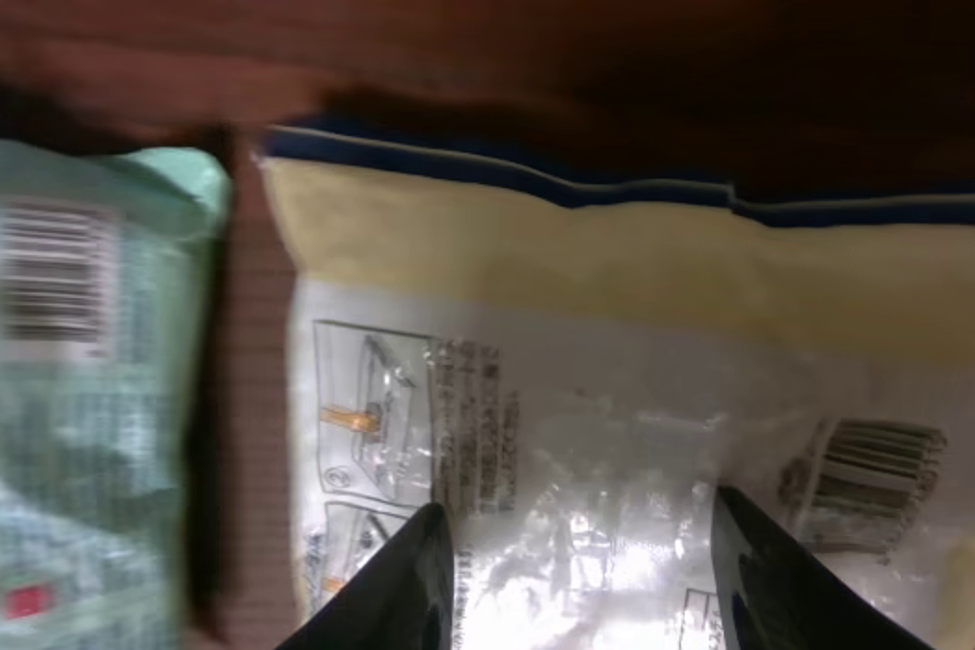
Placing a thin print of this photo face up on a lightbox and looking down, which side would the barcode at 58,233 appear on: left or right? Left
If the barcode swapped spots with whatever lies at the centre of the frame, would the centre item head left or right? Left
Would shoving the teal packet at 99,226 rightward bring it closer to the middle of the picture? Yes
